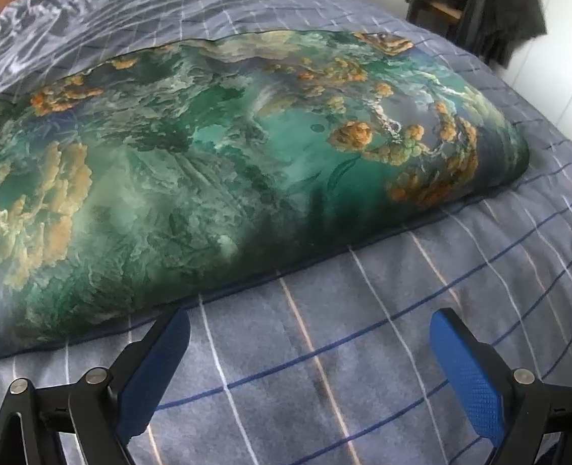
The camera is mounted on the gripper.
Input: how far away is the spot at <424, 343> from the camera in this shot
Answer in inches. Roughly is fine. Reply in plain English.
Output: The camera is separated from the spot at <424, 343> by 6 in.
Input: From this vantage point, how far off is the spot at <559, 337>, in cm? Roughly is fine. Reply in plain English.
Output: The spot at <559, 337> sits 16 cm from the camera.
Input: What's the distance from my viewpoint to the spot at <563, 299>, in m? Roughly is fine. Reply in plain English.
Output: The z-distance from the camera to the spot at <563, 299> is 0.18 m.
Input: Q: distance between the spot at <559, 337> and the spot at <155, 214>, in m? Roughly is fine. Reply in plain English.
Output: A straight line from the spot at <559, 337> to the spot at <155, 214> would be 0.30 m long.
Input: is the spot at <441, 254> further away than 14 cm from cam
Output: yes
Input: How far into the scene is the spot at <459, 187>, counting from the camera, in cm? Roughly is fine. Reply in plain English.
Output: The distance between the lens and the spot at <459, 187> is 20 cm.
